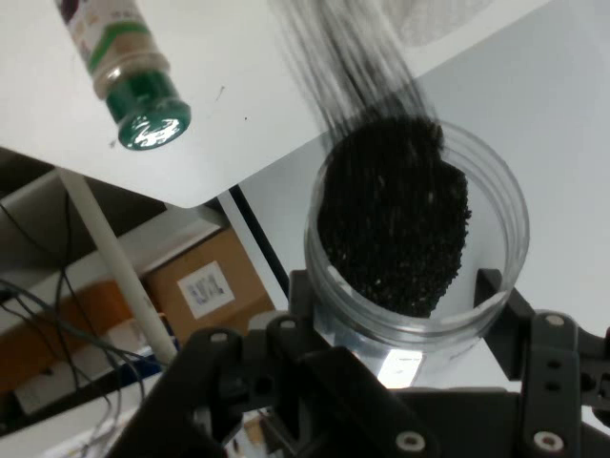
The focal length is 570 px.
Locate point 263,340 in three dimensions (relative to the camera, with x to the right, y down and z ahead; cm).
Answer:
(-1.1, 2.9, 14.7)

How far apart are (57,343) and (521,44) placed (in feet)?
3.405

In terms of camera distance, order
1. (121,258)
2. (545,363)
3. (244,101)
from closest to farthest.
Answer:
(545,363), (244,101), (121,258)

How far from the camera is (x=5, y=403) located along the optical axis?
1216 mm

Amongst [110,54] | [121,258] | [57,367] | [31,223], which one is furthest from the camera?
[31,223]

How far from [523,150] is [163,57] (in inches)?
31.09

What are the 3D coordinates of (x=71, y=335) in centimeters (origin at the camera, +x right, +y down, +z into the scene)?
(-47.0, 21.6, 116.9)

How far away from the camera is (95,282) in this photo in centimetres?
115.7

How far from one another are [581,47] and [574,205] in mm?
256

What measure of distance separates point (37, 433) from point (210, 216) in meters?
0.573

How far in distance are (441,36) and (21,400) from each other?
1.215m

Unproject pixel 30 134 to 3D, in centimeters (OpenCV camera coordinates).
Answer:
(-19.6, -6.7, 41.5)

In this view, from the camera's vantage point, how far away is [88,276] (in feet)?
3.769

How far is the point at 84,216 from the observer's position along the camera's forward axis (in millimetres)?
1094

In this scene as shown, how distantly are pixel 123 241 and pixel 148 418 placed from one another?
3.694ft

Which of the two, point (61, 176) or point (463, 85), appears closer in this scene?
point (463, 85)

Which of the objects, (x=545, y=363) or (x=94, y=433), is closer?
(x=545, y=363)

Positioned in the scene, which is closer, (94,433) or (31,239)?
(94,433)

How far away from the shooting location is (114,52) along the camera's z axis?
266mm

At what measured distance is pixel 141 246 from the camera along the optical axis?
1167 mm

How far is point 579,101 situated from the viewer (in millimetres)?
932

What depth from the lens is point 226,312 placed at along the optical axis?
123.6cm

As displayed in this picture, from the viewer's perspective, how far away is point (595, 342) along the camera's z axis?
14.3cm
